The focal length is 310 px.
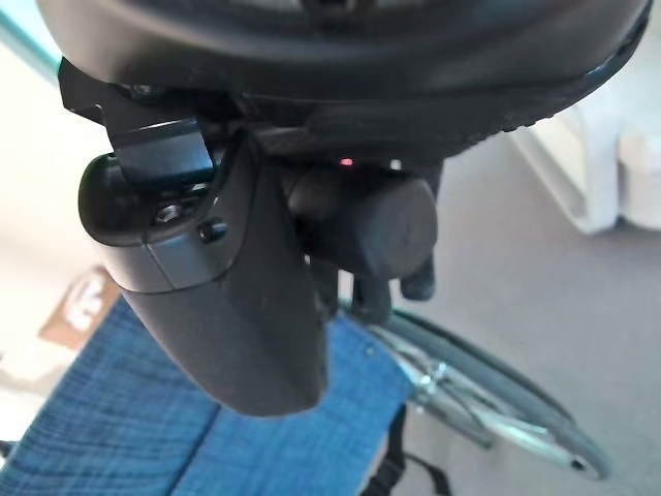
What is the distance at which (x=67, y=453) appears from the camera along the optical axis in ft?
0.39

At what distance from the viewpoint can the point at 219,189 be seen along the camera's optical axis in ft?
0.19

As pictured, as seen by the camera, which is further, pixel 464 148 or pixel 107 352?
pixel 107 352

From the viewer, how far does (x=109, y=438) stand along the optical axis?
12.8 cm

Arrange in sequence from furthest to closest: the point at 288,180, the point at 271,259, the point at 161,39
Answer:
the point at 288,180 → the point at 271,259 → the point at 161,39

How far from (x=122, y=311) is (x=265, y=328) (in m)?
0.09

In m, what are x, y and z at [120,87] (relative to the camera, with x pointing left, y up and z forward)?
(0.039, 0.032, 0.058)

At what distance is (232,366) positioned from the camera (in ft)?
0.25

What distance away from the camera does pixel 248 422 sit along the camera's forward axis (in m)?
0.20

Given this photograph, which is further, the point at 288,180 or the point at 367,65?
the point at 288,180

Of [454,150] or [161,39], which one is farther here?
[454,150]

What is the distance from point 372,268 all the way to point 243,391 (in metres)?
0.05

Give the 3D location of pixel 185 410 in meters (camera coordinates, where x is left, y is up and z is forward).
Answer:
(0.074, -0.077, 0.159)

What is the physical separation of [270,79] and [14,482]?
6.38 inches

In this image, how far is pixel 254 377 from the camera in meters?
0.08

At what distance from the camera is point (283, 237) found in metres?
0.07

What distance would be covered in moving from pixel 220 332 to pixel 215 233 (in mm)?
24

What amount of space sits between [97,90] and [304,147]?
1.58 inches

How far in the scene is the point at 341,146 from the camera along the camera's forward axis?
0.228 feet

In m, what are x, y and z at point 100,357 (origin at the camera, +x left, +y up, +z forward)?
(0.090, -0.039, 0.123)

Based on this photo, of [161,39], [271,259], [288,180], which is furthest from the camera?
[288,180]

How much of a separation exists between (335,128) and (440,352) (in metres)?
0.23

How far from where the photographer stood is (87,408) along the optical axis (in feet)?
0.40
